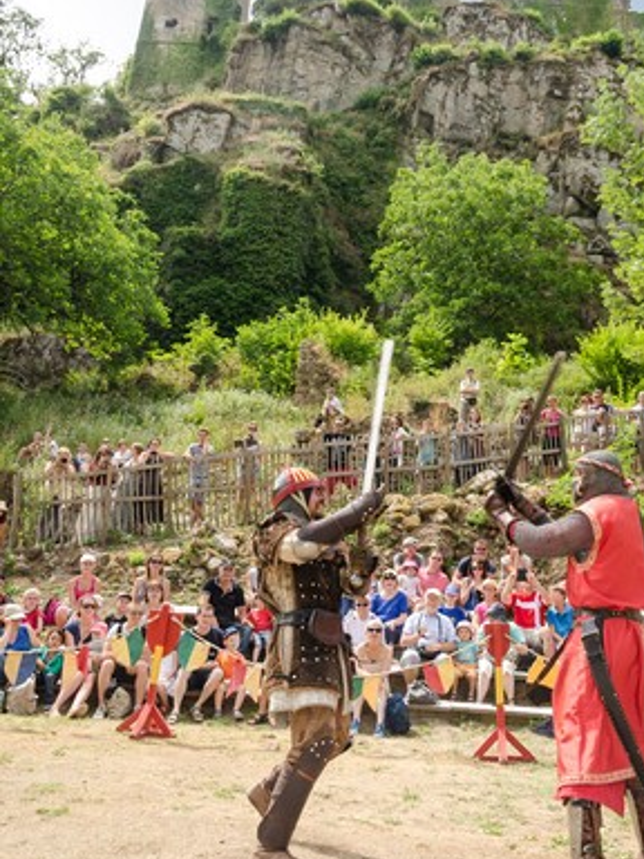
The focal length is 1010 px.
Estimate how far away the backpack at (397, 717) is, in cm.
917.2
